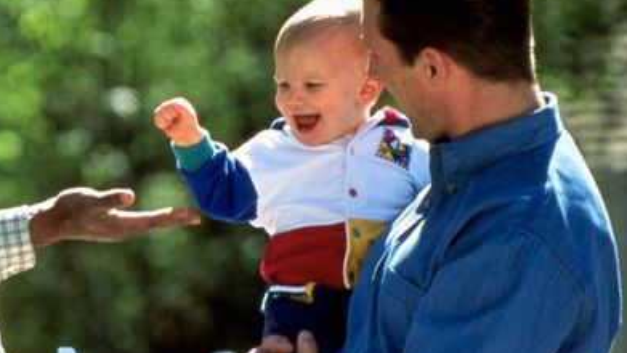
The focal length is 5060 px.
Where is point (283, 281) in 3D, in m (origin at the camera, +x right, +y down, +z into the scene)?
(-0.05, 0.18, 8.61)

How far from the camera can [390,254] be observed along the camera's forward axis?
23.0 ft

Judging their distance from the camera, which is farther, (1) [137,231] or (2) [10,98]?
(2) [10,98]

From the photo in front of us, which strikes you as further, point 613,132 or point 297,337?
point 613,132

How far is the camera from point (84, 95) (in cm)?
3684

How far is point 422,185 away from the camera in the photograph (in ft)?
27.6

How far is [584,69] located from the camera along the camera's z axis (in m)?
35.3

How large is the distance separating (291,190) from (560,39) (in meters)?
27.3

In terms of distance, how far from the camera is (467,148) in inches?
261

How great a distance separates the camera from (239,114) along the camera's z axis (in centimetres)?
3534

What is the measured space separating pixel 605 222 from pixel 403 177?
5.91ft

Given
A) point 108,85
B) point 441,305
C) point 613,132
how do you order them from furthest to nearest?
point 108,85 > point 613,132 > point 441,305

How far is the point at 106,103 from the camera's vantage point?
120 ft

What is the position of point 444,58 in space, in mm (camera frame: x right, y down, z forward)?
(172, -154, 6635)

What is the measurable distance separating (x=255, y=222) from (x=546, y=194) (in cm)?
232

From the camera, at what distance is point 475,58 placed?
261 inches

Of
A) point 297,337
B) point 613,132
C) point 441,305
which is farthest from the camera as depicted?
point 613,132

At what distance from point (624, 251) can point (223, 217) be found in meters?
12.1

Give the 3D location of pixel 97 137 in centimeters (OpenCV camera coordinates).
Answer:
(-157, -29, 3680)

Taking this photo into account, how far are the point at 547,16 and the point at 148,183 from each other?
122 inches

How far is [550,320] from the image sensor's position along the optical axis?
6.37 m

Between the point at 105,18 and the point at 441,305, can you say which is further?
the point at 105,18

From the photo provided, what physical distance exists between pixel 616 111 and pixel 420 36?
83.1 feet
